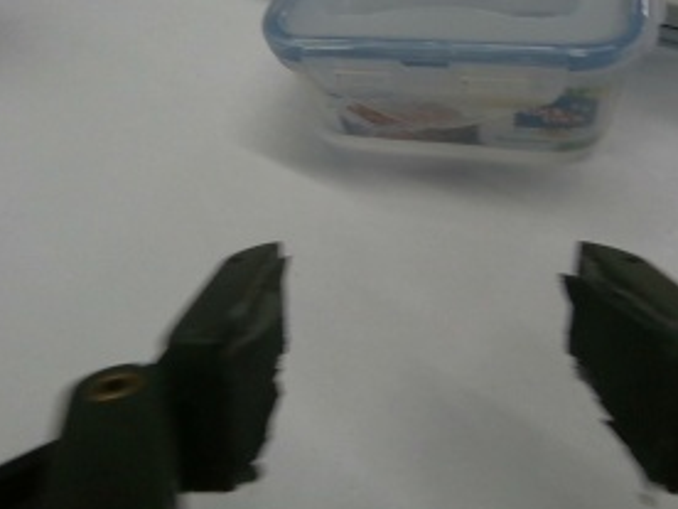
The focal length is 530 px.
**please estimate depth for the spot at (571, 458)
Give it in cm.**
About 13.4 centimetres

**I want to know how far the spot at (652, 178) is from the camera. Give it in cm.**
About 17.3 centimetres

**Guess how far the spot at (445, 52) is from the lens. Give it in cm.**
About 15.7 centimetres

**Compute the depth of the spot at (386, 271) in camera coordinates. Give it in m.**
About 0.179 metres

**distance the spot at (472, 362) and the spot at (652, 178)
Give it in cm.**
About 9.1 centimetres

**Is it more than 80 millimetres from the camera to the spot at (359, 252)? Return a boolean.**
True

